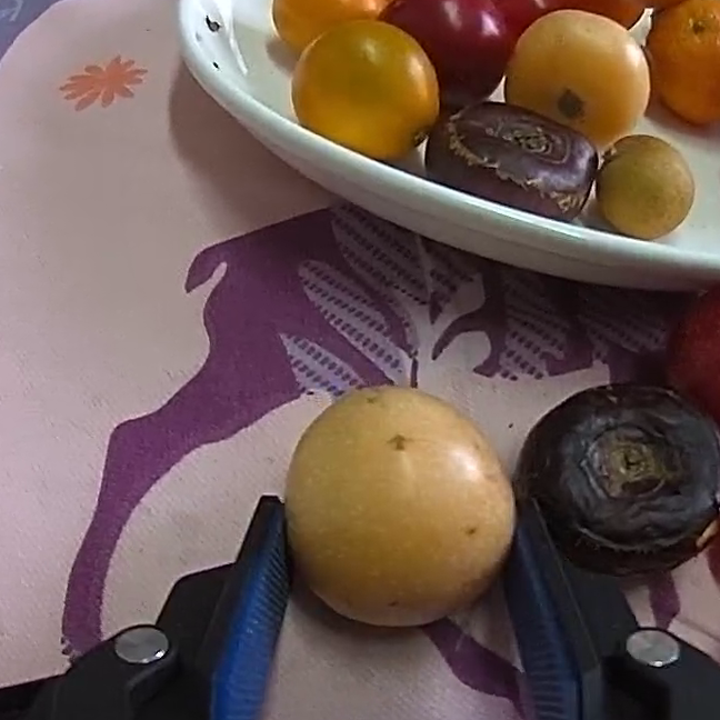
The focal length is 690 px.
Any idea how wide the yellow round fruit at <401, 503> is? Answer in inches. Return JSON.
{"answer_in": 1.4}
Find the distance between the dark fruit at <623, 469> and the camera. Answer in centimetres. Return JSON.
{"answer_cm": 12.1}
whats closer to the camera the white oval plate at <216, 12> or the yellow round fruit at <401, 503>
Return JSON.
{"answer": "yellow round fruit"}
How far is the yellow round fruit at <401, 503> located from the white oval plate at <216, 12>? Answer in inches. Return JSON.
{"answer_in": 7.2}
